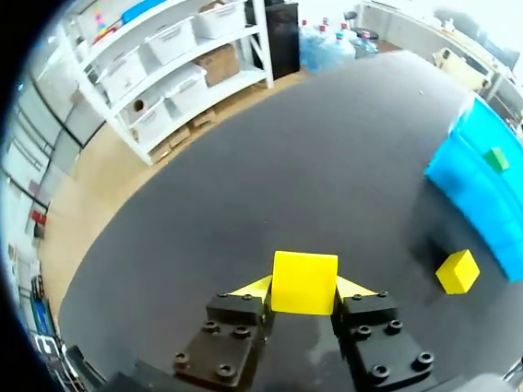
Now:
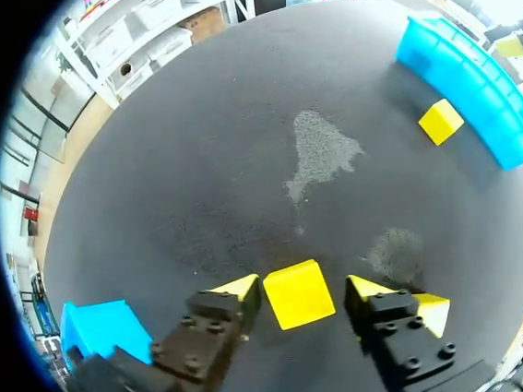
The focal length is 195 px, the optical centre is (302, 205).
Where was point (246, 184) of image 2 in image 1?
[272, 352]
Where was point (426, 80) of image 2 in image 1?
[453, 203]
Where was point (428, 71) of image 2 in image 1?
[459, 194]
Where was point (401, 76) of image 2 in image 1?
[429, 204]
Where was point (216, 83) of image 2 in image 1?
[229, 226]
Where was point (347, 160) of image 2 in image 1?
hidden
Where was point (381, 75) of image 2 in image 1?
[408, 211]
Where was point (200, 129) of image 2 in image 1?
[221, 290]
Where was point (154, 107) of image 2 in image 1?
[165, 234]
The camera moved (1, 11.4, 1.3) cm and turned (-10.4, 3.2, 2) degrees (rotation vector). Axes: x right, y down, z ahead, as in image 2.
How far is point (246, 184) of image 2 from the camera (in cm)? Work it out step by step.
Match in image 1: (272, 352)
Lens distortion: too large to triangulate
Depth by eye ~ 13.3 cm
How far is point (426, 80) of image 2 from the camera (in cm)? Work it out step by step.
Match in image 1: (453, 203)
Lens distortion: too large to triangulate
Depth by eye ~ 16.8 cm
